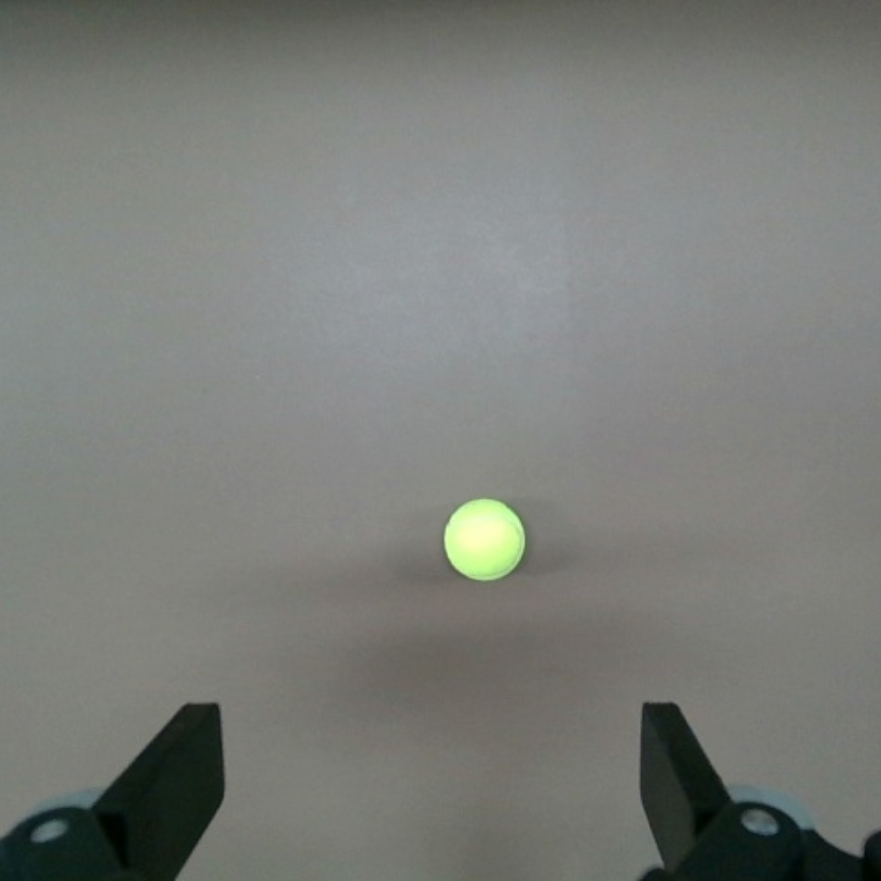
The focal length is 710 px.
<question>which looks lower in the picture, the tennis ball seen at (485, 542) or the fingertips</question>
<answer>the fingertips</answer>
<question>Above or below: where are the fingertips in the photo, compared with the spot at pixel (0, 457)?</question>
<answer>below</answer>
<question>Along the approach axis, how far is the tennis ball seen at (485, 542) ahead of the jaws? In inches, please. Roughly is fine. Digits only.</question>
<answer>15</answer>
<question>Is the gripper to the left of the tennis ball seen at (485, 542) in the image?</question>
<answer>yes</answer>
